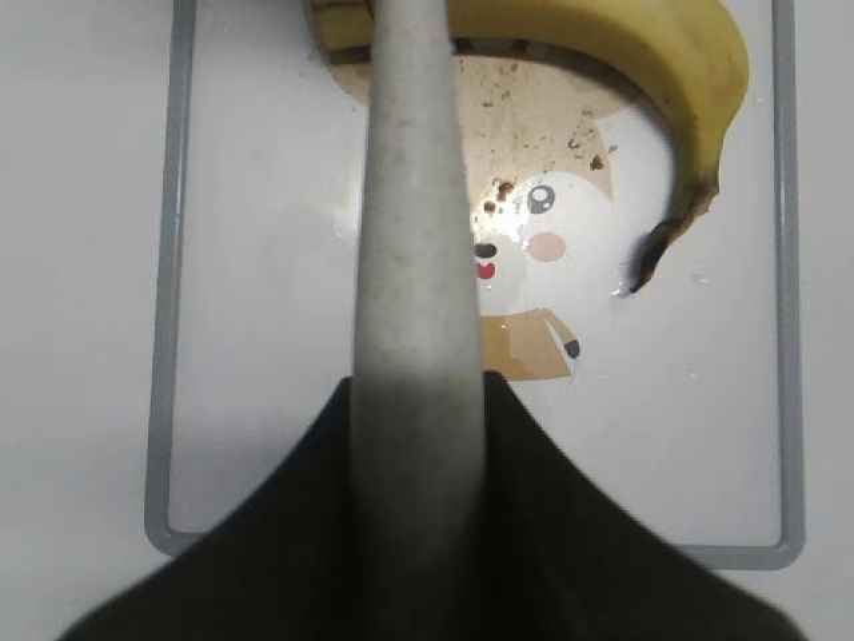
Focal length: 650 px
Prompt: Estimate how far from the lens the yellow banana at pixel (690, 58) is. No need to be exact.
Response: 0.21 meters

